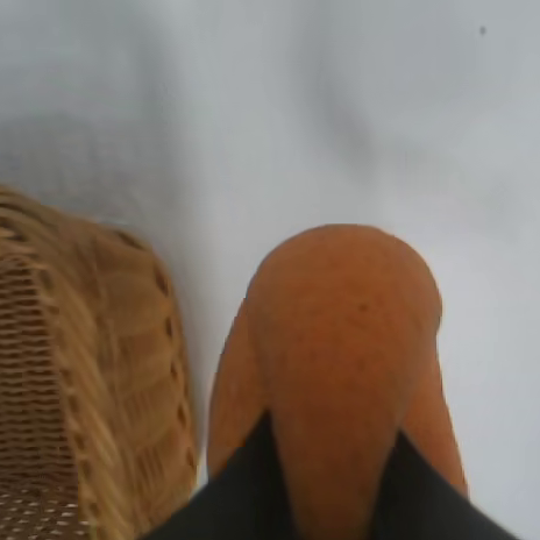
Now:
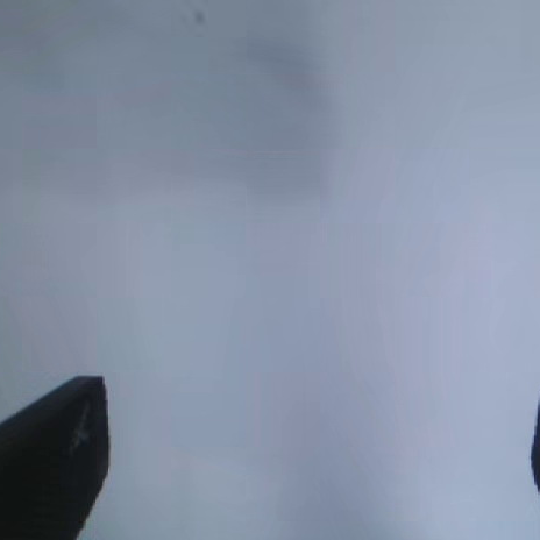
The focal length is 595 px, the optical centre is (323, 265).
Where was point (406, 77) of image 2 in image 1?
out of view
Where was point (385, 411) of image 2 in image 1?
out of view
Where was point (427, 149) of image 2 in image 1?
out of view
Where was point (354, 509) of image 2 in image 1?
out of view
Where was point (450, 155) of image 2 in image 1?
out of view
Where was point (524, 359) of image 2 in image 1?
out of view
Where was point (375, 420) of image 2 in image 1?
out of view
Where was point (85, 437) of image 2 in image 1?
on the gripper
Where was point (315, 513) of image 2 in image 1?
out of view
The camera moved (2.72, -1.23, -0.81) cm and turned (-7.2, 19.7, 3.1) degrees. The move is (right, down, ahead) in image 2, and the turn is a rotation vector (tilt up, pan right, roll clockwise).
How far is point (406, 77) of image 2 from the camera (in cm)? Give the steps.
Match in image 1: out of view, so can't triangulate
Depth ≈ 22.9 cm
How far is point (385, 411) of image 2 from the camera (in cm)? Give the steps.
Match in image 1: out of view, so can't triangulate
Depth ≈ 26.8 cm
